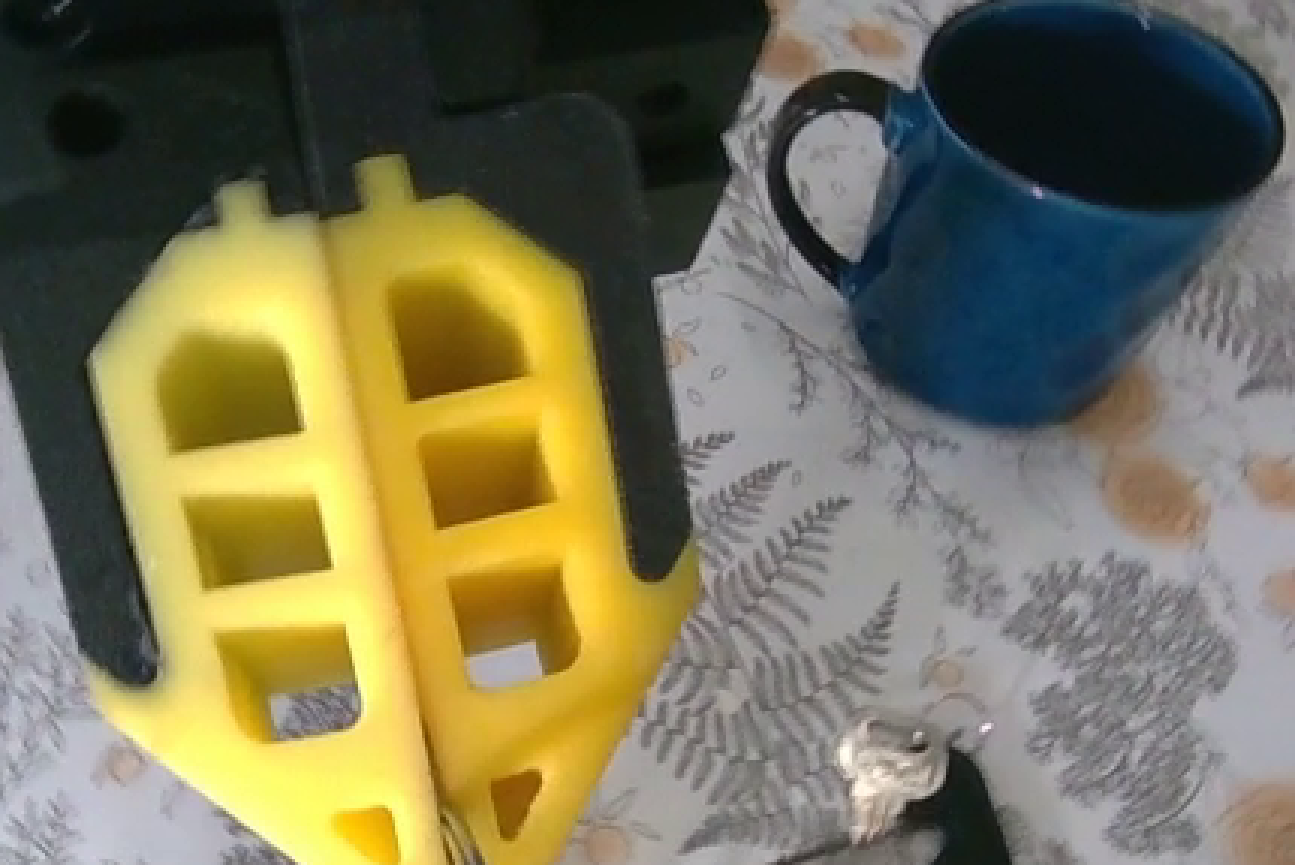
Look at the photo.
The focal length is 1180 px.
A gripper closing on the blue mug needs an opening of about 95 millimeters.
